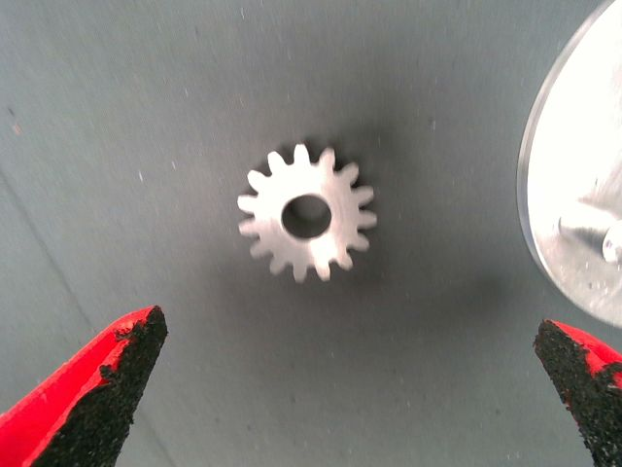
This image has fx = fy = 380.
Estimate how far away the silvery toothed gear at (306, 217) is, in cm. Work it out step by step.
Physical size: about 3.6 cm
Edge pixels: (304, 146), (309, 266)
Size in the image = sqrt((309 - 304)^2 + (266 - 146)^2) = 120 px
Distance from the camera = focal length * physical size / size in the image = 380 * 3.6 / 120 = 11.4 cm
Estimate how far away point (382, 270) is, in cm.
14.4
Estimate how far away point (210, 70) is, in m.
0.121
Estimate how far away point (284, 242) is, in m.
0.114
